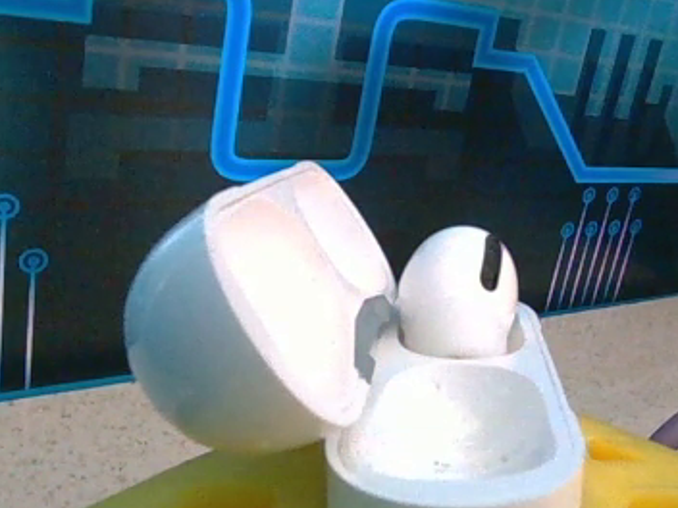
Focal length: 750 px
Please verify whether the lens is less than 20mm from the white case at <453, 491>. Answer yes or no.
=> No
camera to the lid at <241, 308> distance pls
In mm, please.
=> 55mm
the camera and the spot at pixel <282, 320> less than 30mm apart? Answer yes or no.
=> No
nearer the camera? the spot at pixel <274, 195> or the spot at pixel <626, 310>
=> The spot at pixel <274, 195>
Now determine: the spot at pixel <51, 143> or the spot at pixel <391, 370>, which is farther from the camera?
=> The spot at pixel <51, 143>
